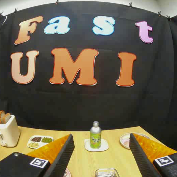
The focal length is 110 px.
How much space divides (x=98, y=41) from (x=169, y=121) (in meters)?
1.031

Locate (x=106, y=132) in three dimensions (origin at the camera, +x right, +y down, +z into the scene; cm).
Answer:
(12.1, 35.2, 70.7)

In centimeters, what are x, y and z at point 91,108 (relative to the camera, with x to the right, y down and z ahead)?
(1.7, 17.0, 82.1)

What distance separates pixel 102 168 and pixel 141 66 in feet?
2.761

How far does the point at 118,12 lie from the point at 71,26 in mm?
466

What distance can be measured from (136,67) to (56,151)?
0.856 meters

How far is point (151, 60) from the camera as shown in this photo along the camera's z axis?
2.618 ft

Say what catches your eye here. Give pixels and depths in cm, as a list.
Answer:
- green bottle [95, 135]: 49.4 cm

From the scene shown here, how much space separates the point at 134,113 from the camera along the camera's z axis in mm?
834

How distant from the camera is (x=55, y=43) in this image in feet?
2.552

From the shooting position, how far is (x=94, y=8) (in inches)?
29.60

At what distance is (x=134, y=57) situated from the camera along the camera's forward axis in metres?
0.793

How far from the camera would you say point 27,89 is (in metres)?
0.804

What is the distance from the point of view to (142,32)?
774mm

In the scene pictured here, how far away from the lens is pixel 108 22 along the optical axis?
76.8cm
